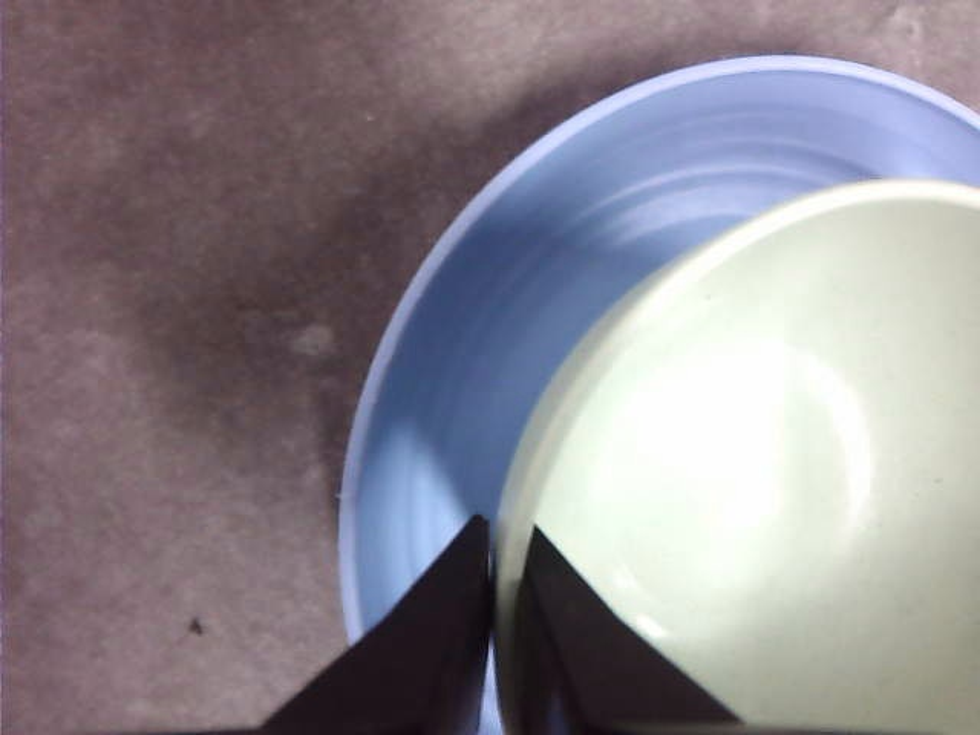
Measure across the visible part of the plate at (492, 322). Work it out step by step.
Real span ≈ 15.2 cm
Edge pixels: (344, 465), (882, 72)
Span in the image = √((882 - 344)² + (465 - 72)²) = 666 px
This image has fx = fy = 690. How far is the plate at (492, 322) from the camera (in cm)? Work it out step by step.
Depth = focal length × real span / span in the image = 690 × 15.2 / 666 = 15.7 cm
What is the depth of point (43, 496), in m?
0.153
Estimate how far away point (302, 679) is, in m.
0.165
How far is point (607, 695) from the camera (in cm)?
7.1
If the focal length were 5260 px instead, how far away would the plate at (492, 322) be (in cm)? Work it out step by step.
Depth = focal length × real span / span in the image = 5260 × 15.2 / 666 = 120.0 cm
